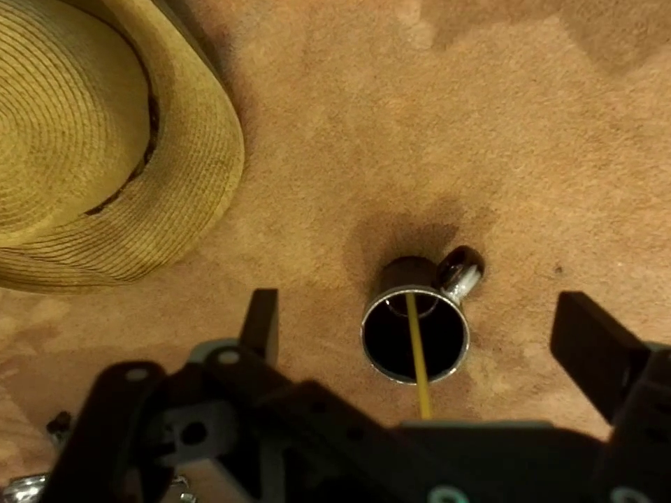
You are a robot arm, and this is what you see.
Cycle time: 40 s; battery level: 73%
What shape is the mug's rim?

Round

need distance the cup at [405, 272] to point [493, 413]
(in inches) Return JSON.

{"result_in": 6.9}

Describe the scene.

A robot gripper is open above a mottled tan surface, with a dark, shiny mug below it and a thin yellow stick in or across the mug. A woven straw hat lies at the upper left. Some shiny metallic items are partly visible at the lower left.

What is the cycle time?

40 seconds

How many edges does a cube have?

12 edges

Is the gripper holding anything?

The gripper's jaws are open and don't appear to be holding anything.

